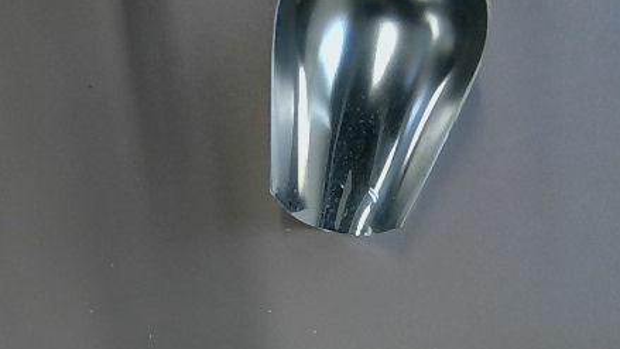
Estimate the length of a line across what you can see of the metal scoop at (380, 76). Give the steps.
Actual size ≈ 9.2 cm
Opposite edges: (272, 61), (468, 89)
Apparent size = sqrt((468 - 272)^2 + (89 - 61)^2) = 198 px
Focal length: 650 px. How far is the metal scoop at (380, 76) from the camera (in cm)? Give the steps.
Distance = focal length * actual size / apparent size = 650 * 9.2 / 198 = 30.2 cm
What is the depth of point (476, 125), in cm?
33.3
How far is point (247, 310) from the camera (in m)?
0.350
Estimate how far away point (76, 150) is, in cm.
35.6
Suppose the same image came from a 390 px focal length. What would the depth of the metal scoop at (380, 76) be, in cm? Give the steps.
Distance = focal length * actual size / apparent size = 390 * 9.2 / 198 = 18.1 cm
